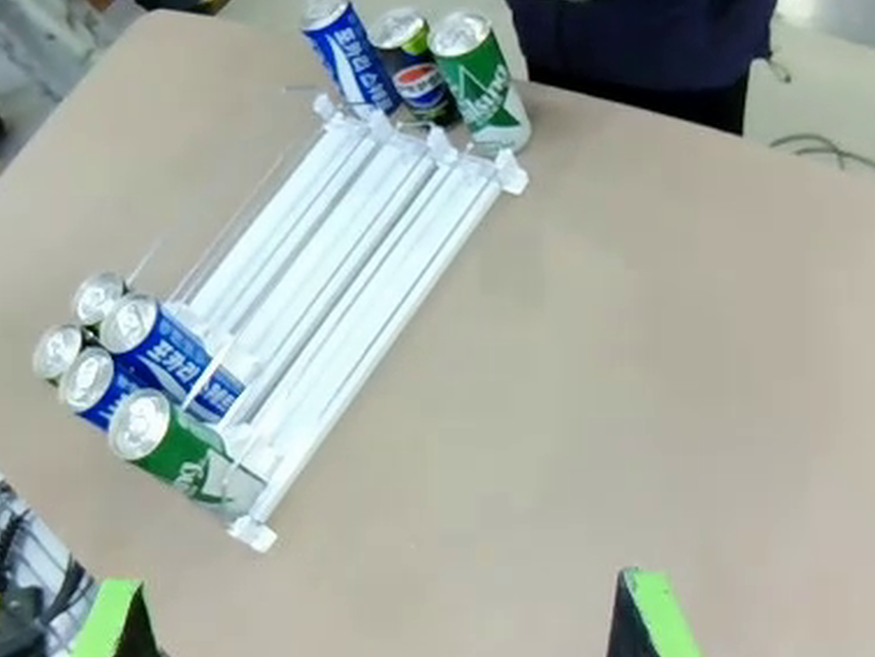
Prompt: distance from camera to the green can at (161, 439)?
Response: Approx. 543 mm.

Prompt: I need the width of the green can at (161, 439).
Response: Approx. 46 mm.

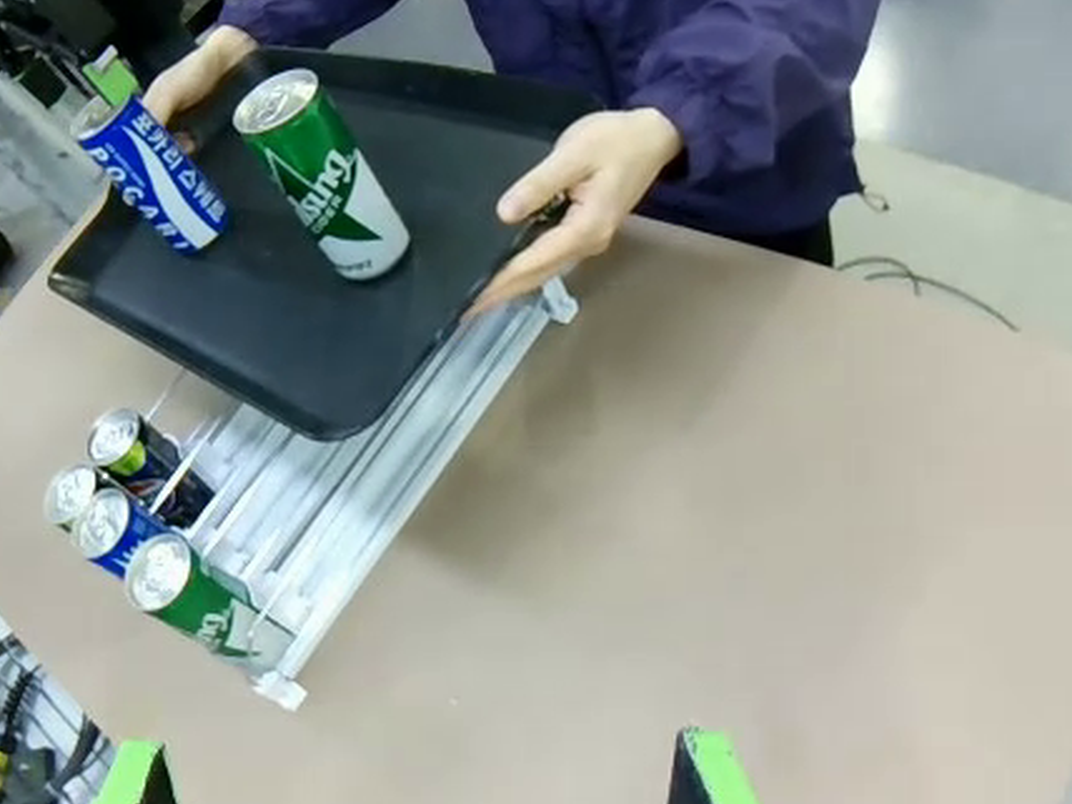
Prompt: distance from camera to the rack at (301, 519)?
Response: Approx. 706 mm.

